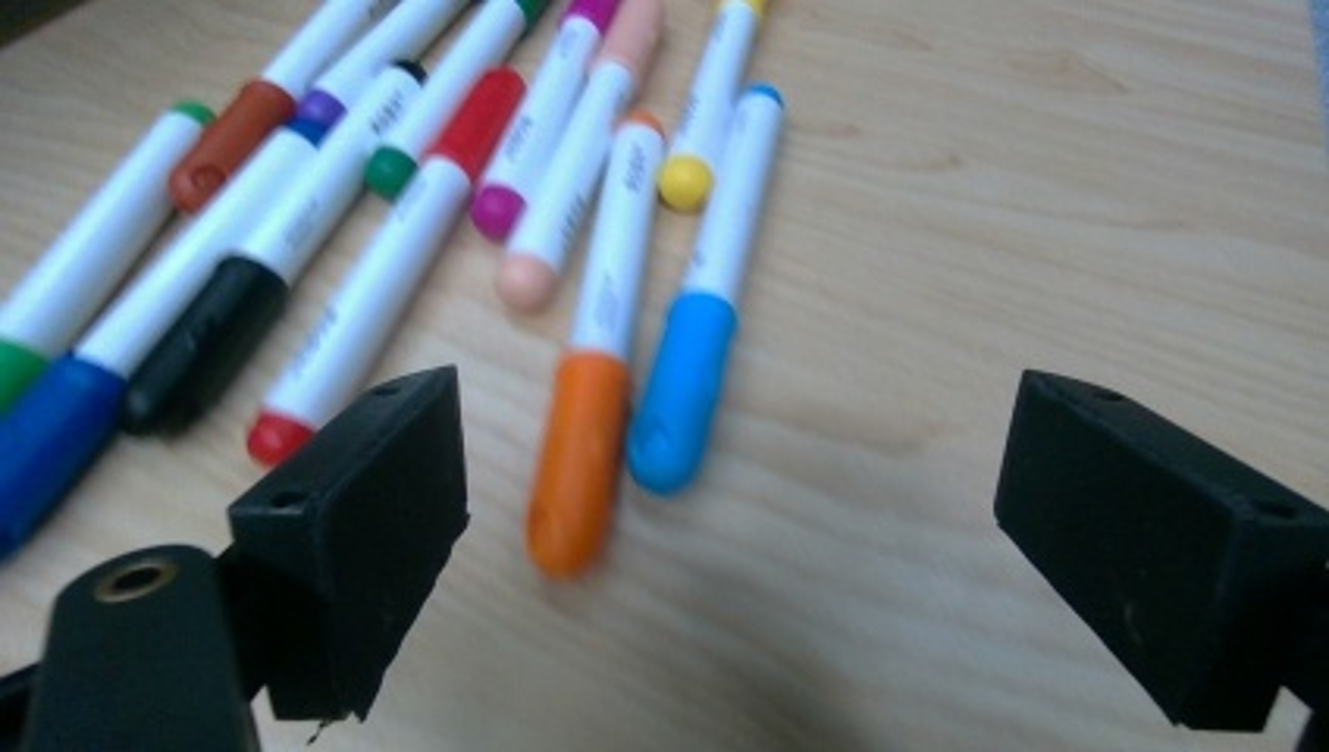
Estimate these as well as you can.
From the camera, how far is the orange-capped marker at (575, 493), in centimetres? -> 13 cm.
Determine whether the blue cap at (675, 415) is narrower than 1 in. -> Yes.
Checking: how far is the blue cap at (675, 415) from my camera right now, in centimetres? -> 14 cm.
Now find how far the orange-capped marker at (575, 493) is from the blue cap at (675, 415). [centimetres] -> 3 cm.
